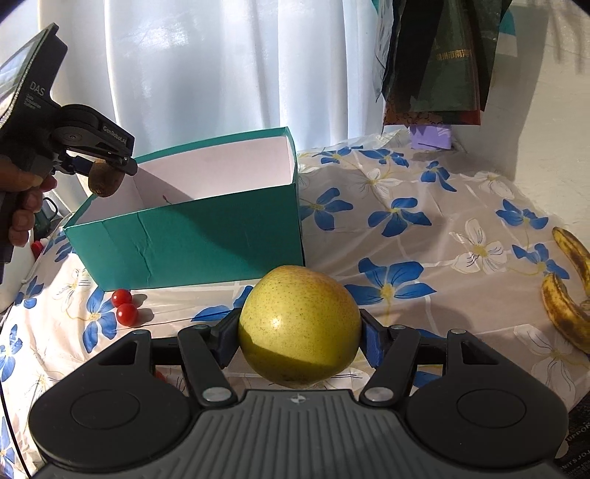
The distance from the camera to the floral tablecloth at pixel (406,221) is thirty-six centimetres.
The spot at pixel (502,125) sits forty centimetres from the camera.
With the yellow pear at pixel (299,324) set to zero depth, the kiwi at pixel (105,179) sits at thirteen centimetres.
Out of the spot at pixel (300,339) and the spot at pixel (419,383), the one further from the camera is the spot at pixel (419,383).
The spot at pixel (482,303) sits twenty-four centimetres from the camera.
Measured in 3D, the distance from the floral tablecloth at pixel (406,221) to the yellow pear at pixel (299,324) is thirty-one centimetres.
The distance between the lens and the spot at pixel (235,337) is eleven centimetres.
